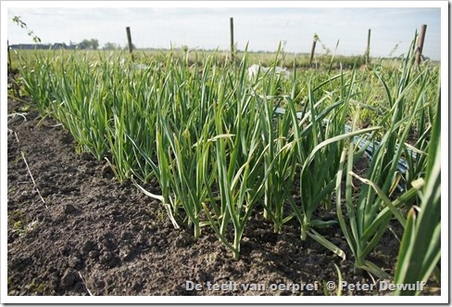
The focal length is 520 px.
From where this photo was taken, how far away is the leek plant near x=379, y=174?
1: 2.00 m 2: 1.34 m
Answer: 2
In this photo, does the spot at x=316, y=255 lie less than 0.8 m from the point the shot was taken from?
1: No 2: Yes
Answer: 1
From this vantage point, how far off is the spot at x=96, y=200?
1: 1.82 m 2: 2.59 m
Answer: 1
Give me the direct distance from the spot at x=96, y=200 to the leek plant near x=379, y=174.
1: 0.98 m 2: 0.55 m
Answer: 1
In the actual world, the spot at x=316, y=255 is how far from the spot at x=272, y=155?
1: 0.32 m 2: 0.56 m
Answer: 1
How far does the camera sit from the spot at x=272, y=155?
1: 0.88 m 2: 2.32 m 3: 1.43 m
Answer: 3
